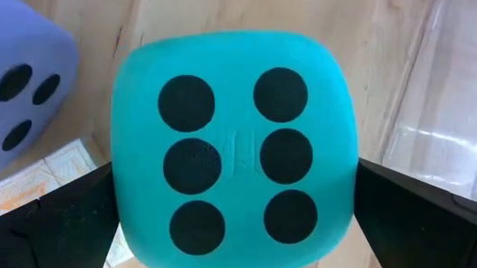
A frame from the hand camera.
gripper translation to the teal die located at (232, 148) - Left by 5 millimetres, up by 15 millimetres and back by 9 millimetres.
